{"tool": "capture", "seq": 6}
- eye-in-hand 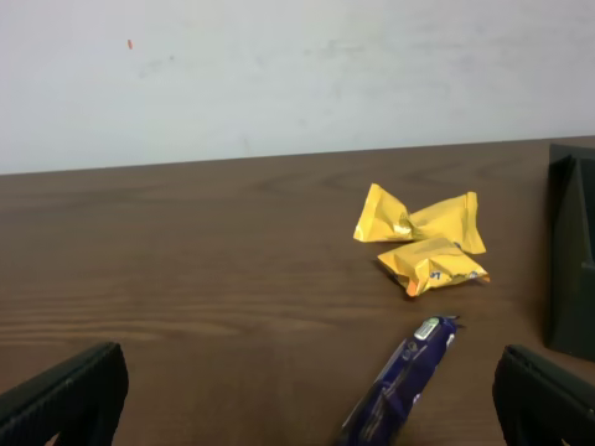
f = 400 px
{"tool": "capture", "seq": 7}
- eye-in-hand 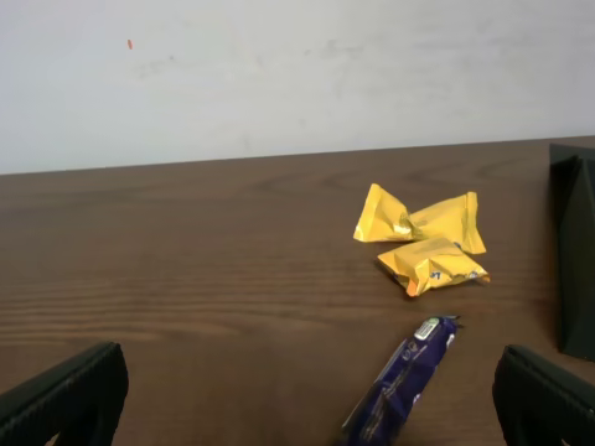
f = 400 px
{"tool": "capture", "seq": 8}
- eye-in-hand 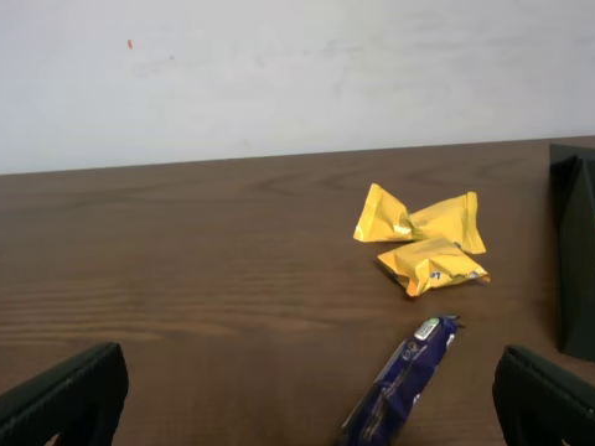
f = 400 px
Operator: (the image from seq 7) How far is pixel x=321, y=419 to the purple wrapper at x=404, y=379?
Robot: About 6.0cm.
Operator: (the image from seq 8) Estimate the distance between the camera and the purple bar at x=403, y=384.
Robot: About 23.0cm.
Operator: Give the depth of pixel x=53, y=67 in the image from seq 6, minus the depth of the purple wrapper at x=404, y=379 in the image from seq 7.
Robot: 31.1cm.
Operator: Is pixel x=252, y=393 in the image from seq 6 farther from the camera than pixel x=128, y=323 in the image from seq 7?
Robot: No.
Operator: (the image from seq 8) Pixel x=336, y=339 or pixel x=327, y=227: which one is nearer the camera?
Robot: Pixel x=336, y=339.
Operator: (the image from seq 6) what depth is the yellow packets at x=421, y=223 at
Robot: About 38.3cm.
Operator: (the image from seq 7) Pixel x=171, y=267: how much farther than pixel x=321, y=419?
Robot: About 13.9cm.
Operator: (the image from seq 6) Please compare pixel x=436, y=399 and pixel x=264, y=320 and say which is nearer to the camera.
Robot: Pixel x=436, y=399.
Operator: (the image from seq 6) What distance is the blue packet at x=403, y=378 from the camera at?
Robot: About 23.2cm.
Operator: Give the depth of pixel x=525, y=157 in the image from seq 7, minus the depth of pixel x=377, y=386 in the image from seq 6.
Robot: 32.2cm.
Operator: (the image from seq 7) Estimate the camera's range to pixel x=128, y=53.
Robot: About 53.6cm.
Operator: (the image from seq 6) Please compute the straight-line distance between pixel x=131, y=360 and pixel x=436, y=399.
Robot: About 21.6cm.
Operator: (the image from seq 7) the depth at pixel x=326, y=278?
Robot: About 36.4cm.
